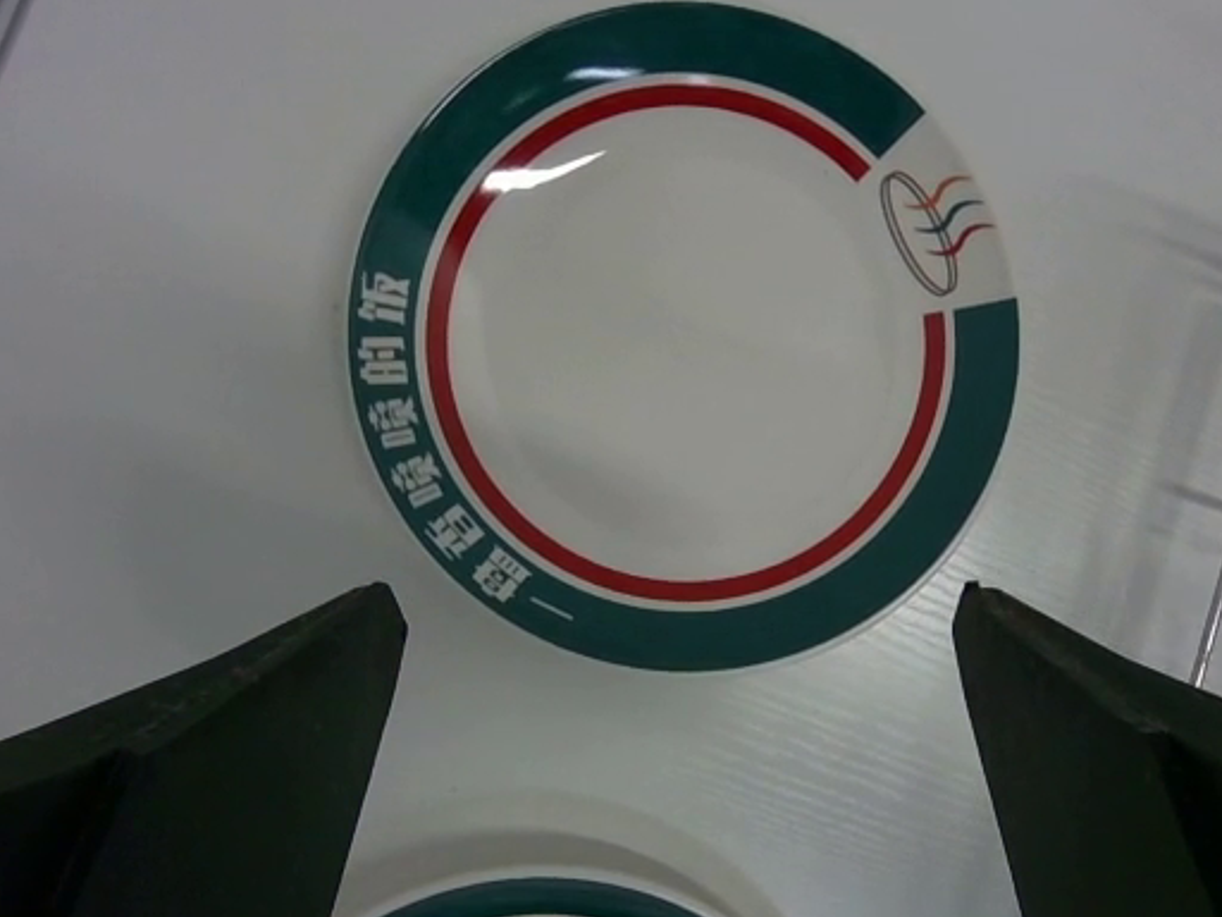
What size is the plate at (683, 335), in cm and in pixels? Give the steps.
True span ≈ 20.0 cm
Edges: (349, 336), (1017, 336)
Span in pixels = 1017 − 349 = 668 px
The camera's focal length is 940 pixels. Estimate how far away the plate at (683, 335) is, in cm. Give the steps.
Distance = focal length × true span ÷ span in pixels = 940 × 20.0 ÷ 668 = 28.1 cm
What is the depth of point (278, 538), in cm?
28.1
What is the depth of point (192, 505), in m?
0.279
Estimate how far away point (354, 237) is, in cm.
28.4
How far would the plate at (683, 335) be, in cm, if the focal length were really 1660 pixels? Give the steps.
Distance = focal length × true span ÷ span in pixels = 1660 × 20.0 ÷ 668 = 49.7 cm
